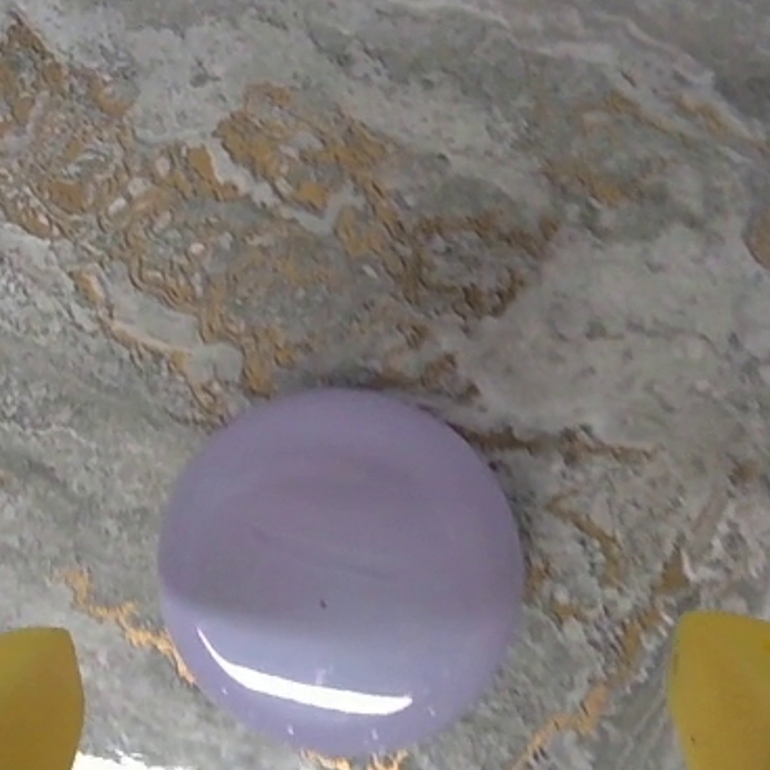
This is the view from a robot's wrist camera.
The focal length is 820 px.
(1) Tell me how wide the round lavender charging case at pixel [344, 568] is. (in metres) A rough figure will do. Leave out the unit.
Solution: 0.05
